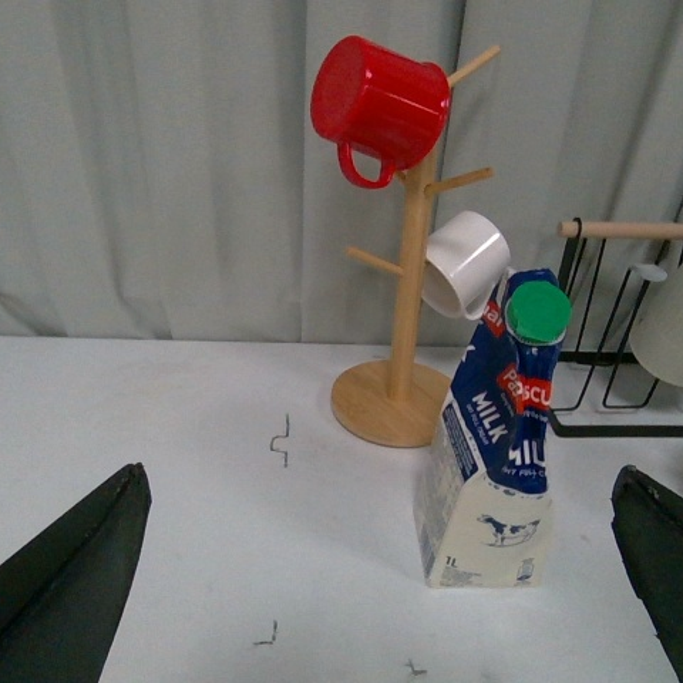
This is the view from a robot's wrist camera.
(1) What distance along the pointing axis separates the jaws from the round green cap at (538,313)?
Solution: About 0.174 m, forward only.
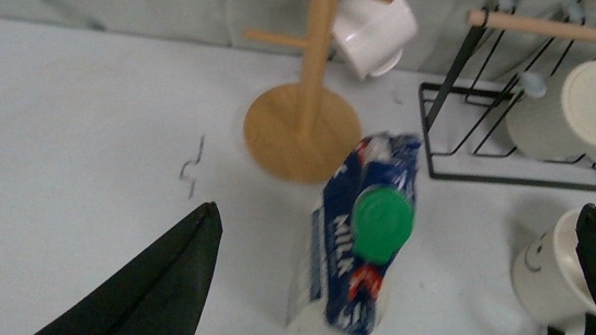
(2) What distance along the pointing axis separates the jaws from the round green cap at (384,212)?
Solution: About 0.084 m, forward only.
